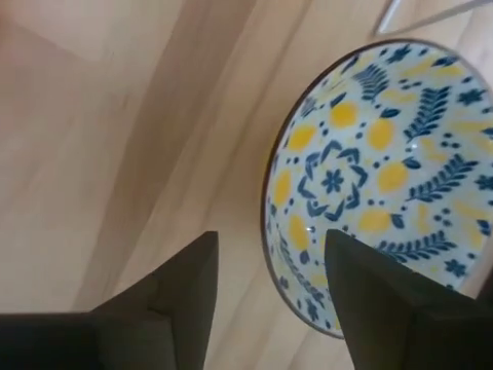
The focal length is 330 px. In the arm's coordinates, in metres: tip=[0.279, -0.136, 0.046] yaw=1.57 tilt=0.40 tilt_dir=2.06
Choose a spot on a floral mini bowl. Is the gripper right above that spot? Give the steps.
Floral mini bowl: at (385, 173)
Spot straight below the gripper: (223, 206)
Error right in the image: about 0.084 m
Error up in the image: about 0.015 m
Image right, in the arm's axes = (cos(yaw), sin(yaw)) = (cos(1.57), sin(1.57)) = (0.001, 1.000)
Image up, in the arm's axes = (-sin(yaw), cos(yaw)) = (-1.000, 0.001)
Move = error right * image right + error up * image up = 0.084 * (0.001, 1.000) + 0.015 * (-1.000, 0.001) = (-0.015, 0.084) m
New position = tip + move = (0.279, -0.136) + (-0.015, 0.084) = (0.264, -0.052) m
Distance to move = sqrt((-0.015)^2 + 0.084^2) = 0.085 m
Lined up (within 0.02 m)? 0.085 >= 0.02, so no
